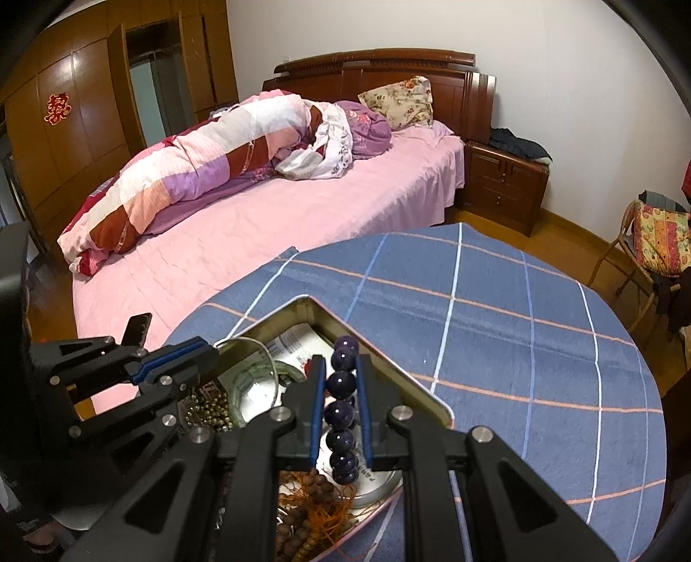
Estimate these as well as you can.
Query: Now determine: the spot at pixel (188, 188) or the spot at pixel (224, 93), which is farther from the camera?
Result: the spot at pixel (224, 93)
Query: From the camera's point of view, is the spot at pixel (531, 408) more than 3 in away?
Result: yep
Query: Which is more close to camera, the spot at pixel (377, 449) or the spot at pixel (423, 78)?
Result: the spot at pixel (377, 449)
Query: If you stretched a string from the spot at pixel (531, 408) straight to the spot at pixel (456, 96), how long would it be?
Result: 68 in
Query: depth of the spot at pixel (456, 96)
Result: 45 in
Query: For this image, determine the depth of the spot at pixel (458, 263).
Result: 11 in
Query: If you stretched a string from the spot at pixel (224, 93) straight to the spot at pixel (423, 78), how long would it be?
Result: 89 in
